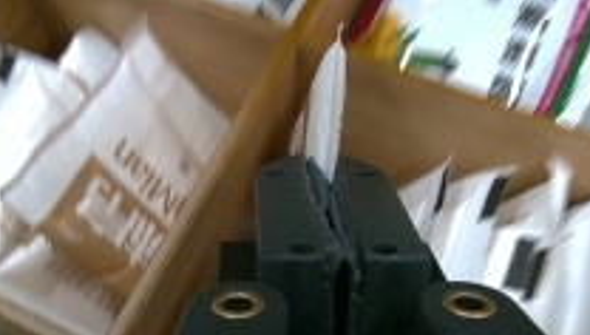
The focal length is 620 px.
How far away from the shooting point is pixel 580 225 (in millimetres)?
113

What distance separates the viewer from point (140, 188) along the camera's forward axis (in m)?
0.12

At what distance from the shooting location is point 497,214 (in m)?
0.11

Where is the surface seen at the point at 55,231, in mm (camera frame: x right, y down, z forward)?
(-44, 12, 109)

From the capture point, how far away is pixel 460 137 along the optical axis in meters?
0.12

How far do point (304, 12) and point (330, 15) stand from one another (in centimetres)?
1.2

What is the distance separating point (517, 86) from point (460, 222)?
40mm

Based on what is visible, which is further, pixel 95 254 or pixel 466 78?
pixel 466 78

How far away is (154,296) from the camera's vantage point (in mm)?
95

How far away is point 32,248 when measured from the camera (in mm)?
114

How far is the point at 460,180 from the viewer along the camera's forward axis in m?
0.12

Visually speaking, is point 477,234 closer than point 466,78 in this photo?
Yes

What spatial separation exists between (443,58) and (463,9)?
13 mm

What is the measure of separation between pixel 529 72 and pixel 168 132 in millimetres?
80

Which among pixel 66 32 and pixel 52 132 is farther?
pixel 66 32

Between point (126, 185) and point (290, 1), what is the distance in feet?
0.21

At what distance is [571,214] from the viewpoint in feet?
0.38

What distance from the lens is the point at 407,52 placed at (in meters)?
0.14

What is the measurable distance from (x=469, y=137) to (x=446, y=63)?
0.03 meters

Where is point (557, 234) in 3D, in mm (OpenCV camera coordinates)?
(46, 12, 108)

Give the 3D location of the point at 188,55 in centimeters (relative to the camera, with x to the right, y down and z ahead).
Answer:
(-2.3, -2.4, 13.6)
